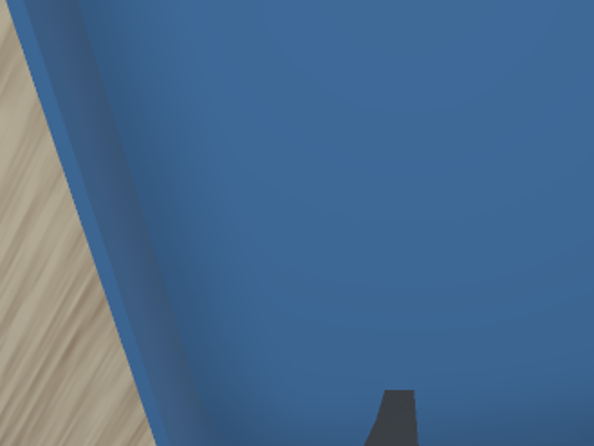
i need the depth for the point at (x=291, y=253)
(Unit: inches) Approximately 10.7 in.
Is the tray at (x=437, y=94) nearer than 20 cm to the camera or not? No.
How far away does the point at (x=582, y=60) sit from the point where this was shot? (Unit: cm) Approximately 22.6 cm.
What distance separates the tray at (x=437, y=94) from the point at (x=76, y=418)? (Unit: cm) Approximately 21.6 cm.
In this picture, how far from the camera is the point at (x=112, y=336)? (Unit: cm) Approximately 30.3 cm.
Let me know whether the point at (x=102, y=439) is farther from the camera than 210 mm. Yes.
